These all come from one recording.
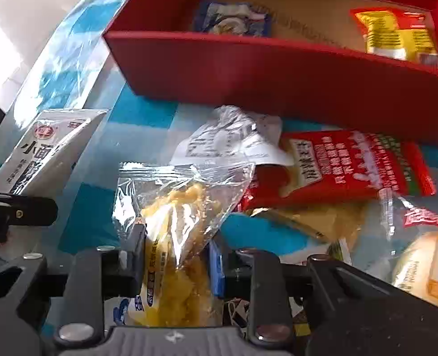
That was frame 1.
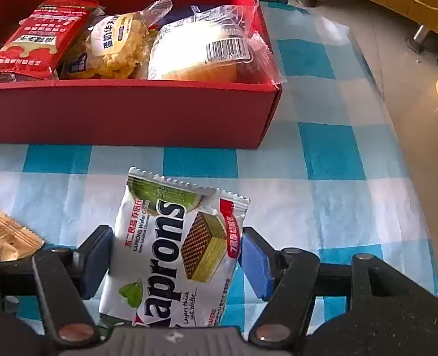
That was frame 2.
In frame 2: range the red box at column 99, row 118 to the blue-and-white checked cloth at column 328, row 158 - 7.3in
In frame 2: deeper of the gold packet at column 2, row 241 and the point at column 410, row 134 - the point at column 410, row 134
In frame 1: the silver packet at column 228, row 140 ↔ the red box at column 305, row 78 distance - 2.4in
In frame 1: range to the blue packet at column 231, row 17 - 10.7in
